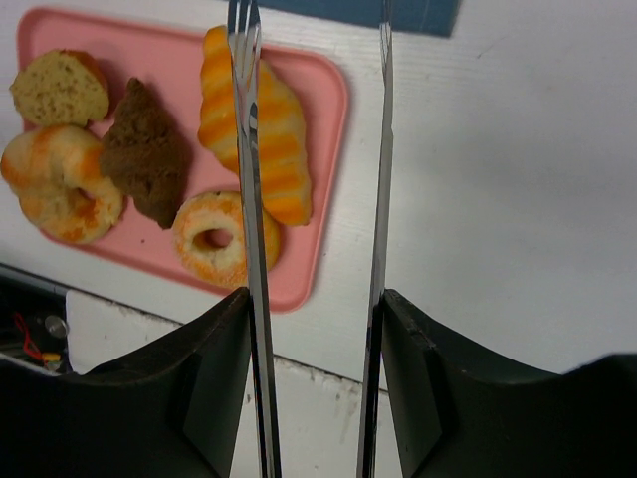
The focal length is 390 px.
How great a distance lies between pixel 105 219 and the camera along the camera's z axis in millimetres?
373

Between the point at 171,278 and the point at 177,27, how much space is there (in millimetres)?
222

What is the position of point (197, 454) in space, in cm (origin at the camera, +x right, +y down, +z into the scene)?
(-2.5, 4.6, 8.2)

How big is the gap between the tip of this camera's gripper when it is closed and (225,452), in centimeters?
6.3

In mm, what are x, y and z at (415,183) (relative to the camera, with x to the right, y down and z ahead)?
(77, -41, 301)

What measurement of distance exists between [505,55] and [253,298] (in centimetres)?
23.9

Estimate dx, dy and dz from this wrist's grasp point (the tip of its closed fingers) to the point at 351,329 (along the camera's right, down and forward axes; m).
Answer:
(0.033, 0.062, 0.206)

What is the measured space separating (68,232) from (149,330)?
0.129m

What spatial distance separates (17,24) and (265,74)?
26.1 cm

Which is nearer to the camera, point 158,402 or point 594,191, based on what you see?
point 158,402

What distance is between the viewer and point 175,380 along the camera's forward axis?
7.0 centimetres

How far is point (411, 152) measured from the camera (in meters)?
0.295

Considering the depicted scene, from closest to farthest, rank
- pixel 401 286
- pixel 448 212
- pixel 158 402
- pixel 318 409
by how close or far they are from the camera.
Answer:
pixel 158 402 < pixel 448 212 < pixel 401 286 < pixel 318 409

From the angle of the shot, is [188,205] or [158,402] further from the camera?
[188,205]

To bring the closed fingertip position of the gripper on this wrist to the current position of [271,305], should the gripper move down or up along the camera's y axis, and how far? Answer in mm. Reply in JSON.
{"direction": "down", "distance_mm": 42}

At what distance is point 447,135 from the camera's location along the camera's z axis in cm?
28.5

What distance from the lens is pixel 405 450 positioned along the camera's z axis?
0.333 ft

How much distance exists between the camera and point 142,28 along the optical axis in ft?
1.046

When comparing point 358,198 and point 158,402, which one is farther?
point 358,198

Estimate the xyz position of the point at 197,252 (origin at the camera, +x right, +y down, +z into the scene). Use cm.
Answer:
(-10.0, 1.3, 33.4)

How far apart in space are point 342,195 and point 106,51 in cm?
23.8

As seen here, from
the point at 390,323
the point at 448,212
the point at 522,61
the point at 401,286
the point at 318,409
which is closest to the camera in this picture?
the point at 390,323

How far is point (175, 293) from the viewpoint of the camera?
1.300ft

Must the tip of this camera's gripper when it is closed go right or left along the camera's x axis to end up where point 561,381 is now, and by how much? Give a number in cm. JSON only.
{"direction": "right", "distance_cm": 2.5}

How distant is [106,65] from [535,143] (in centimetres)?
35.3

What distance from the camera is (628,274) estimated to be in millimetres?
281

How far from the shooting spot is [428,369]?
0.077 meters
